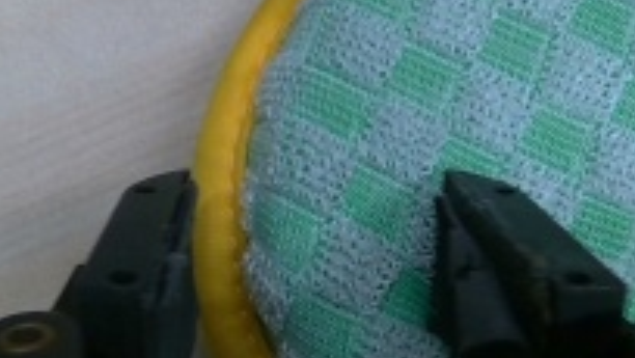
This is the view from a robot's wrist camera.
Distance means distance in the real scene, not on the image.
distance from point column 533, row 63 to point column 424, row 98 is roughly 0.021 m
Measured from the camera, point column 424, row 98 is 0.115 m away.
In the real scene, point column 589, row 275 and point column 144, row 297 are separated by 0.046 m, point to point.
A string stretched from point column 188, row 26 to point column 272, row 51 would measure 0.033 m.
Of point column 188, row 26 and point column 272, row 51, the one with the larger depth is point column 188, row 26.
Judging by eye, point column 589, row 275 is 0.073 m from the camera.
The picture puts point column 144, row 297 at a depth of 0.069 m.
The scene depth at point column 132, row 172 is 0.126 m.
